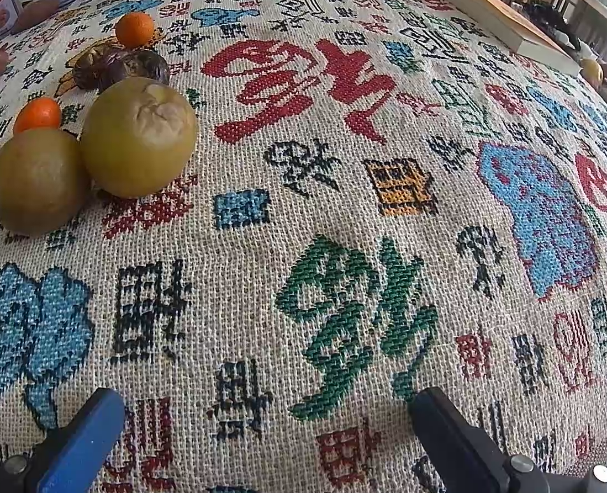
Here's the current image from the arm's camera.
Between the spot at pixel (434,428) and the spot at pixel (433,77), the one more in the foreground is the spot at pixel (434,428).
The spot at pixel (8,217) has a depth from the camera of four inches.
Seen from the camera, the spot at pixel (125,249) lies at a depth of five inches.
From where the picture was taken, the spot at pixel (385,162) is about six inches away.
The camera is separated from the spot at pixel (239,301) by five inches.
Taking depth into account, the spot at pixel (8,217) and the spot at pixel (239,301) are four inches apart.
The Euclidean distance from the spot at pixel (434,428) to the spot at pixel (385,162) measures five inches.
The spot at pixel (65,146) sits four inches from the camera.
